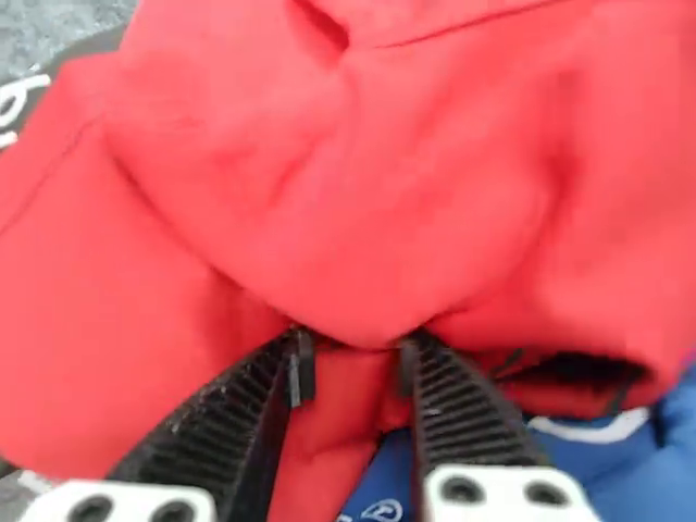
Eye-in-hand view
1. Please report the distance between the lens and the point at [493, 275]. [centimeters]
11.3 cm
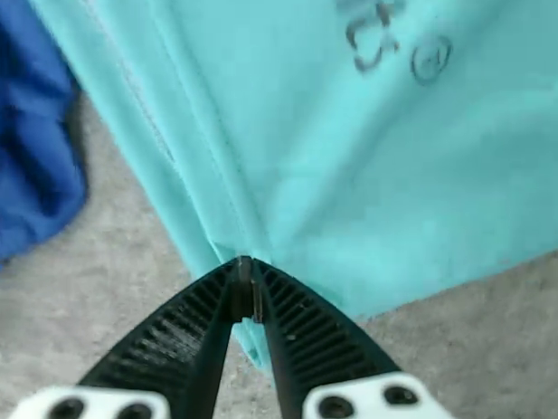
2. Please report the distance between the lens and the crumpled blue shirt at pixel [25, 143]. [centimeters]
12.6 cm
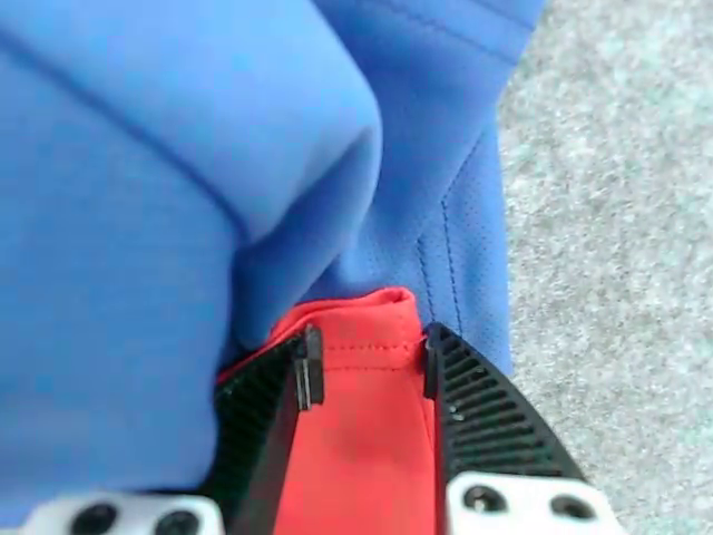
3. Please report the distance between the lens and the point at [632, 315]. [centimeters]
13.5 cm
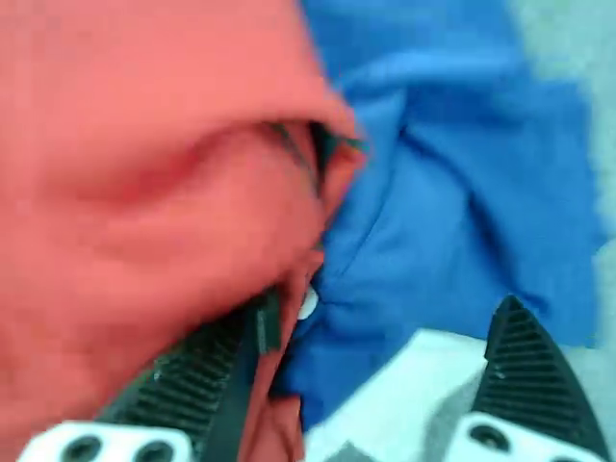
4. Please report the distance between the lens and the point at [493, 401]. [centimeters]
8.4 cm
